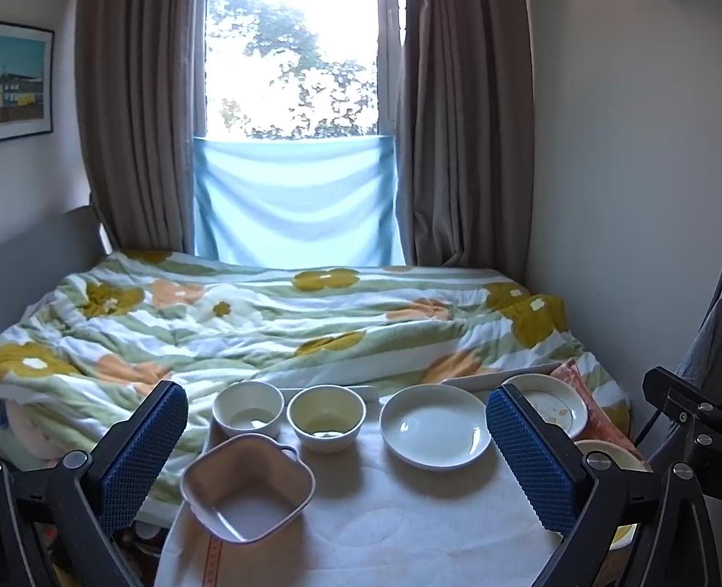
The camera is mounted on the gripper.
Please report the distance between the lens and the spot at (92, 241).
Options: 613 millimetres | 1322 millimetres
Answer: 1322 millimetres
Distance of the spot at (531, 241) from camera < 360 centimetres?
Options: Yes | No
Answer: Yes
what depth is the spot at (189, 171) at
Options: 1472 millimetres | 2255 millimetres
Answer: 1472 millimetres
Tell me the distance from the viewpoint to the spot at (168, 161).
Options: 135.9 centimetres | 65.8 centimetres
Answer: 135.9 centimetres
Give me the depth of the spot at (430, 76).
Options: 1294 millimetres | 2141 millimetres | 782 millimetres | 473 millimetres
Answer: 1294 millimetres
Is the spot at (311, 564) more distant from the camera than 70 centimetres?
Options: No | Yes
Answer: No
